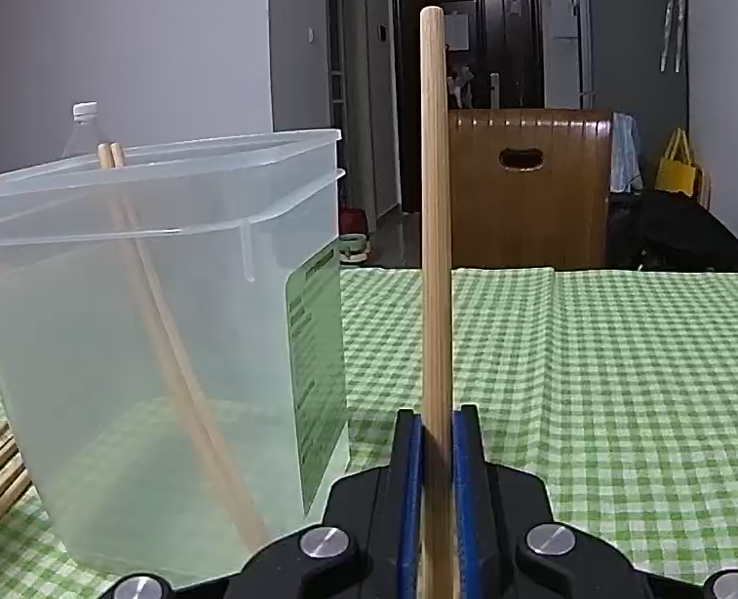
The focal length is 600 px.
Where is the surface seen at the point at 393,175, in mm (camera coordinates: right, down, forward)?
(190, -1001, 4804)

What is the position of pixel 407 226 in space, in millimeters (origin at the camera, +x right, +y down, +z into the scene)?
(280, -542, 4441)

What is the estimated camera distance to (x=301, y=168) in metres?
0.212

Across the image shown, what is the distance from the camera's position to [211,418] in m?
0.200

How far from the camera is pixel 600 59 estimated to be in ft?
8.743

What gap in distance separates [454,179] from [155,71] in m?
2.200

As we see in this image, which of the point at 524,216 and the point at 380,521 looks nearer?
the point at 380,521

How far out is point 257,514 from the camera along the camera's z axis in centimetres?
21.4

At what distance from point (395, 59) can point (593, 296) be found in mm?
4541

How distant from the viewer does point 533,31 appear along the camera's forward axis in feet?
13.968

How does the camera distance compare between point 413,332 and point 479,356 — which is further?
point 413,332

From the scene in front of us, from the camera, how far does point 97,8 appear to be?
277.9cm

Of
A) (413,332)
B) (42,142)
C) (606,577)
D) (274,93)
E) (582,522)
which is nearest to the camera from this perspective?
(606,577)

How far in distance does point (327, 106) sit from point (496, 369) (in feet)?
10.734

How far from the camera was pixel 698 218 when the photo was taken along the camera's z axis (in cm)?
170.6

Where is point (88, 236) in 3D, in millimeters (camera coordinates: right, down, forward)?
(-92, -19, 180)

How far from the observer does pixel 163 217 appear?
17.4 centimetres

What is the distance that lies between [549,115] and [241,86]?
6.272 ft

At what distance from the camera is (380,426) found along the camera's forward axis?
35.8 centimetres

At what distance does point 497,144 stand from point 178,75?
6.982 feet

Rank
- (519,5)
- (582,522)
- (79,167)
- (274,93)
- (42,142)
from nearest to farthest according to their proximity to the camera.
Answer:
(582,522)
(79,167)
(274,93)
(42,142)
(519,5)

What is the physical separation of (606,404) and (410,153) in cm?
465.8

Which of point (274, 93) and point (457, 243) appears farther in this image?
point (274, 93)
